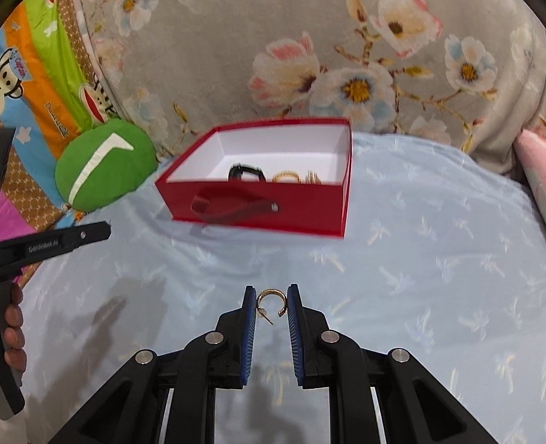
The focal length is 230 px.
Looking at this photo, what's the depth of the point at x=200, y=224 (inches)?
15.9 inches.
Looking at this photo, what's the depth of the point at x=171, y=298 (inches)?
10.8 inches.
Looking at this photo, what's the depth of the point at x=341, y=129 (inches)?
17.6 inches.
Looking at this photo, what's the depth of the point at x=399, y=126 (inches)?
19.9 inches.
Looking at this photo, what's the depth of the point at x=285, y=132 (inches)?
19.5 inches.
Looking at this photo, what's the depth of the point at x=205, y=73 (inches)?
18.9 inches.
